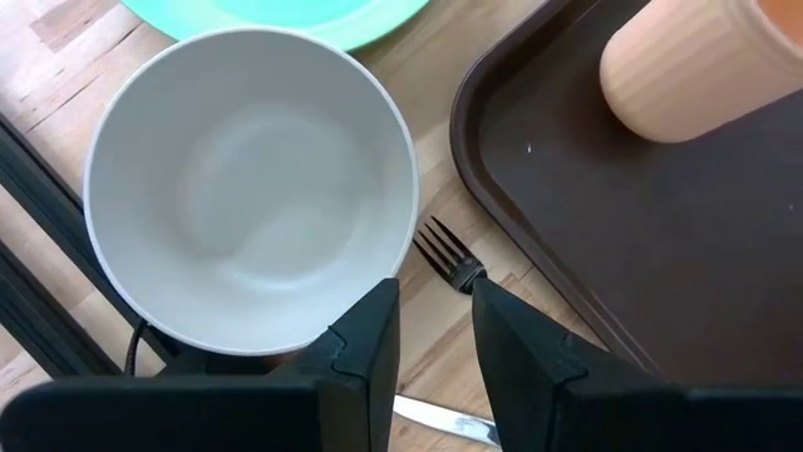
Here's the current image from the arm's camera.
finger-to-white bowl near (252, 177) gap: 20 cm.
